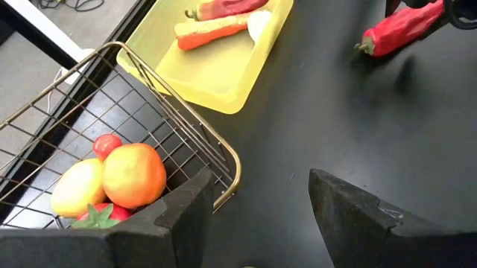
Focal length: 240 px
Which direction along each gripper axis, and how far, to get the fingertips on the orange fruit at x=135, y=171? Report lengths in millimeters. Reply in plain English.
In the end effector's own frame, reaching the orange fruit at x=135, y=171 takes a move of 126 millimeters to the left, 70 millimeters down and 137 millimeters forward.
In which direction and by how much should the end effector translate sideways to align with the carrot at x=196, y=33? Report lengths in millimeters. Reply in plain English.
Compared with the fingertips, the carrot at x=196, y=33 sits off to the side by 80 millimeters to the left.
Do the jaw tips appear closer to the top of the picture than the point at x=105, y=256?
Yes.
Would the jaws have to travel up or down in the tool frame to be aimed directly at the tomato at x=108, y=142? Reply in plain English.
In the gripper frame, the vertical direction toward the tomato at x=108, y=142 is down.
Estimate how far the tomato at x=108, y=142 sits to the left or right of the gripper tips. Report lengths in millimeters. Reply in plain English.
Taken left-right from the claw, the tomato at x=108, y=142 is located 176 millimeters to the left.
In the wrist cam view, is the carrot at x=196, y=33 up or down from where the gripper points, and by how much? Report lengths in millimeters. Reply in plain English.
In the gripper frame, the vertical correction needed to align with the carrot at x=196, y=33 is 79 millimeters up.
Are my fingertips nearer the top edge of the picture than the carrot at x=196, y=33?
No.
